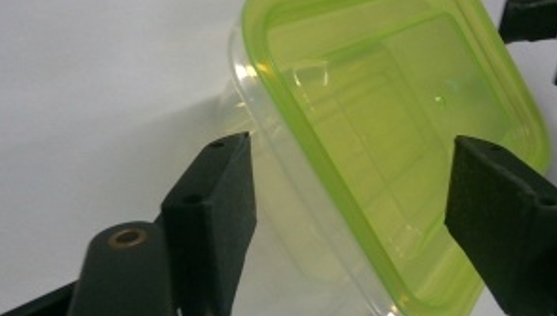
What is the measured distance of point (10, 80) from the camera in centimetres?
12.0

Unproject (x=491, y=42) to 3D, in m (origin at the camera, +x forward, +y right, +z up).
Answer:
(0.196, 0.106, 0.057)

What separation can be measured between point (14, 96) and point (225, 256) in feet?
0.26

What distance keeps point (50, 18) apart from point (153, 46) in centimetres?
3.0

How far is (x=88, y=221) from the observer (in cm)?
11.8

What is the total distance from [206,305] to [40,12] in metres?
0.10

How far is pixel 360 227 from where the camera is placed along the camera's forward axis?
11.3cm

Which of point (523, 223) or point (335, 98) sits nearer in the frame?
point (523, 223)

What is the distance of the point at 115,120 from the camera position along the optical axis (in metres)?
0.13

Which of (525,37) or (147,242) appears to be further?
(525,37)

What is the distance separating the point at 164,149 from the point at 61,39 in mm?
43

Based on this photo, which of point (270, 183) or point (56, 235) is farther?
point (270, 183)

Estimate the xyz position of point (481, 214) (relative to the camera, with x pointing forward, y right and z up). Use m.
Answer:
(0.092, 0.048, -0.013)

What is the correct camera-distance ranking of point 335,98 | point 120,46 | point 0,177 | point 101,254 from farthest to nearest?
point 335,98 → point 120,46 → point 0,177 → point 101,254

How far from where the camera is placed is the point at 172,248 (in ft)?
0.24

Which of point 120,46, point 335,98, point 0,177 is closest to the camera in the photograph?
point 0,177

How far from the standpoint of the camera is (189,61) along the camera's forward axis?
153mm

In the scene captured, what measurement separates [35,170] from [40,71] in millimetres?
29

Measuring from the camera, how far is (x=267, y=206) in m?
0.15

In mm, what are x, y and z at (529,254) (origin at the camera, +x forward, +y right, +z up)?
(74, 49, -19)

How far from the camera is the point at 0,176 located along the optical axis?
110mm

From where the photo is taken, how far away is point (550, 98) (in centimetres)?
35.3

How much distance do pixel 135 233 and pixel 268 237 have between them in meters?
0.08
